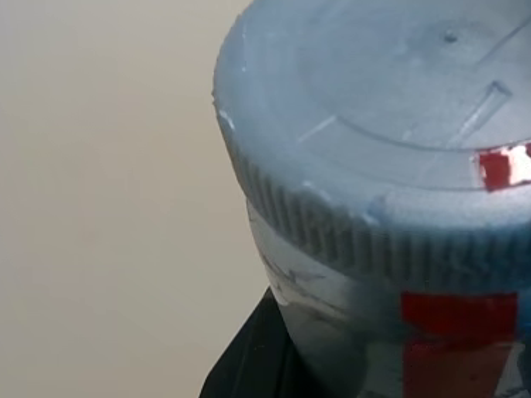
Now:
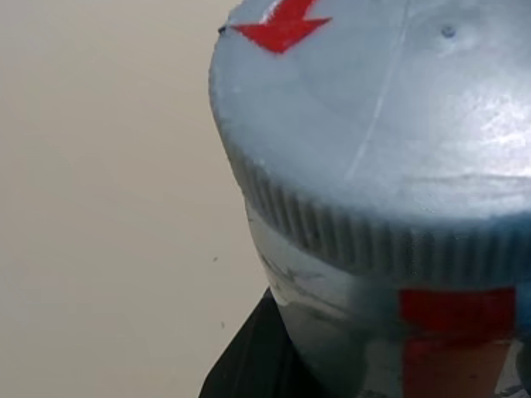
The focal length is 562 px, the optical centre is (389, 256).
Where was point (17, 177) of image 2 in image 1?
[94, 153]
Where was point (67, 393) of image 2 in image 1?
[134, 361]
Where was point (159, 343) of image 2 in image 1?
[224, 318]
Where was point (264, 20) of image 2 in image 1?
moved
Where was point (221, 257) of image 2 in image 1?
hidden
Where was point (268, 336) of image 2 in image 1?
on the gripper
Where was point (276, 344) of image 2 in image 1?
on the gripper
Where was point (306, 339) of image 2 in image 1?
on the gripper
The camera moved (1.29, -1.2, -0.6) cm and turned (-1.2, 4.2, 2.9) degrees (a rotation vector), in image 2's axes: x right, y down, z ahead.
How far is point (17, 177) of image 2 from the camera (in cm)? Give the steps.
Same point in image 1: (94, 153)
Lens distortion: small
With the camera's turn undone = (94, 153) rotated by (1.2, -4.2, -2.9) degrees = (32, 153)
Disparity in y = 153 - 177 = -24 px
Pixels from centre = 153 - 256 = -103 px
Depth = (focal length × move down - pixels from centre × move ahead) / disparity = (562 × (-1.2) - (-103) × (-0.6)) / (-24) = (-674.4 - 61.8) / (-24) = -736.2 / (-24) = 30.7 cm
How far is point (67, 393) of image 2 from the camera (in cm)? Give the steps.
Same point in image 1: (134, 361)
Lens distortion: small
With the camera's turn undone = (134, 361) rotated by (1.2, -4.2, -2.9) degrees = (89, 367)
Disparity in y = 367 - 393 = -26 px
Pixels from centre = 367 - 256 = 111 px
Depth = (focal length × move down - pixels from centre × move ahead) / disparity = (562 × (-1.2) - 111 × (-0.6)) / (-26) = (-674.4 - (-66.6)) / (-26) = -607.8 / (-26) = 23.4 cm
